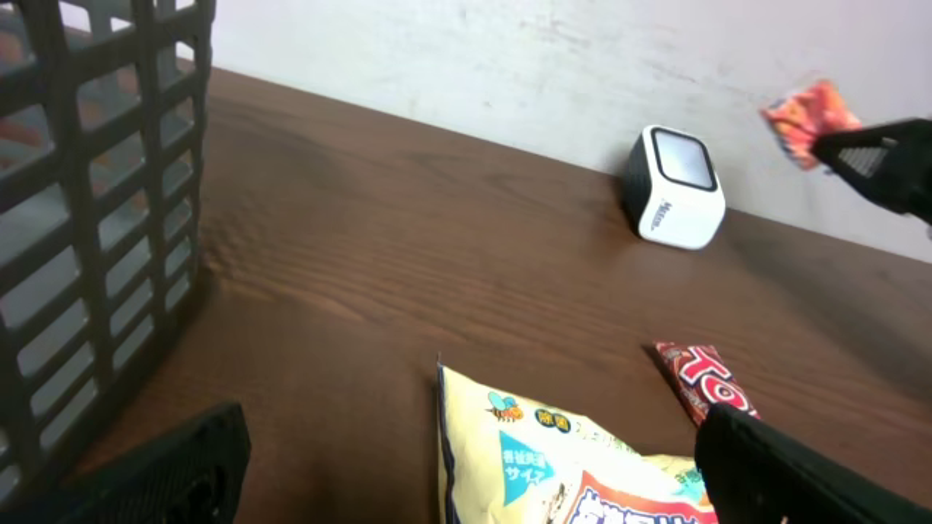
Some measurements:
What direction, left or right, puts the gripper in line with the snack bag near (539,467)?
right
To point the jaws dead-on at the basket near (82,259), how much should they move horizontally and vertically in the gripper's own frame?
left by 12.1 cm, up by 0.8 cm
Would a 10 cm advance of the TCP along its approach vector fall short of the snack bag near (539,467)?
nope
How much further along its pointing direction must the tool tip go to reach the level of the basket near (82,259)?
about 6.1 cm
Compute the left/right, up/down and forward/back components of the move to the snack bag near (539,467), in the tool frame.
right by 3.0 cm, down by 9.4 cm, forward by 7.0 cm
